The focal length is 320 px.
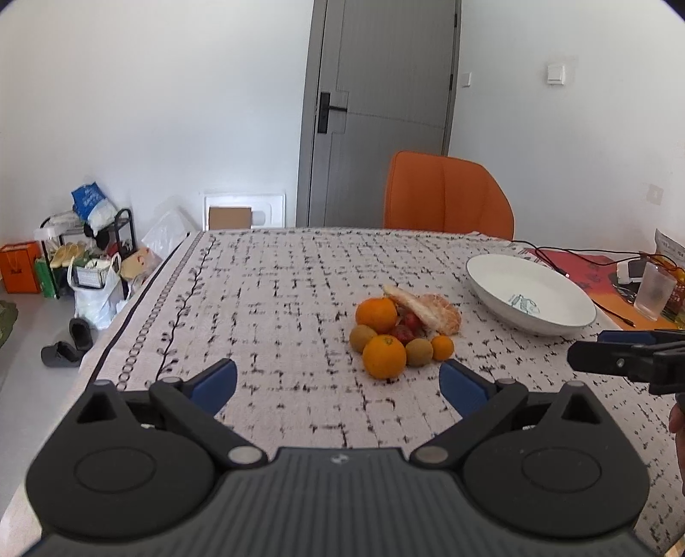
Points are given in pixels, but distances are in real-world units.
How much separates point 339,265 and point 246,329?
0.640 feet

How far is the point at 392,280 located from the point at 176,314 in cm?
27.8

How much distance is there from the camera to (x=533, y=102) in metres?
1.008

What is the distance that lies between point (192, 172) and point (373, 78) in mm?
1133

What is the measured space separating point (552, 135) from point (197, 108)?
5.641 ft

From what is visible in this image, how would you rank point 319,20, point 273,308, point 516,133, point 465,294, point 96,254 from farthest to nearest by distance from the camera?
point 96,254
point 319,20
point 516,133
point 465,294
point 273,308

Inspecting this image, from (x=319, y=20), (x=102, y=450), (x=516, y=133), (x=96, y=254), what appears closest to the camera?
(x=102, y=450)

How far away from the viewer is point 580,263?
2.102 feet

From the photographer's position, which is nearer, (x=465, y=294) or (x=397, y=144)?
(x=465, y=294)

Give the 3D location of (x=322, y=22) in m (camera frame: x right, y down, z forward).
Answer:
(-0.091, -1.416, 1.282)

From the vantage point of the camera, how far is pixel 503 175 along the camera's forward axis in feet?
4.273

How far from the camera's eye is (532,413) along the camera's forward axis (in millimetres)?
78

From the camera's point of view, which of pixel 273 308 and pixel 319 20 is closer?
pixel 273 308

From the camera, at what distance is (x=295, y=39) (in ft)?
4.330

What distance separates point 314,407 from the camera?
0.766 ft

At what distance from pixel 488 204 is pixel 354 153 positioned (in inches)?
38.68

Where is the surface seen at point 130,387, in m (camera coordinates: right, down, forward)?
(-0.176, 0.086, 0.218)

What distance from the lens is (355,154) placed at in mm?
1690

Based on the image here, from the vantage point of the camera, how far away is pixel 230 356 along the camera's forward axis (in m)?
0.272

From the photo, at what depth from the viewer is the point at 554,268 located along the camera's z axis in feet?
1.823

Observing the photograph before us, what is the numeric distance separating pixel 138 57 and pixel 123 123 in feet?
1.319

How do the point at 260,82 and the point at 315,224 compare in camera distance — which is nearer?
the point at 260,82

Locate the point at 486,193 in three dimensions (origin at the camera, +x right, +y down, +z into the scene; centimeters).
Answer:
(47.7, -29.8, 92.7)
